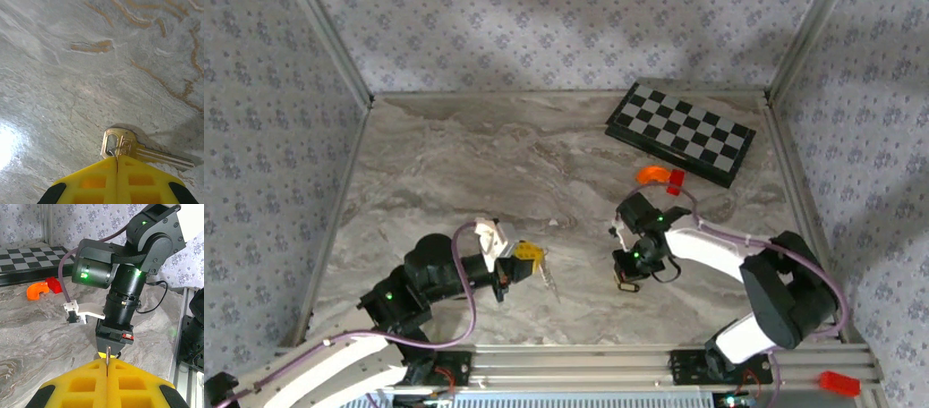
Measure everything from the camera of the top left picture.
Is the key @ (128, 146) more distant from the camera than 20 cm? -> No.
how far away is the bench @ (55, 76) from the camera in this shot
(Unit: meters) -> 0.102 m.
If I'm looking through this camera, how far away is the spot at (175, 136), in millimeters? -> 85 mm.
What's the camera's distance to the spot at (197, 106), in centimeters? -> 7.6 cm.
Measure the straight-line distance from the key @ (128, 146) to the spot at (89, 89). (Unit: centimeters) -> 4.0 cm.
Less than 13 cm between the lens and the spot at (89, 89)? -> Yes.
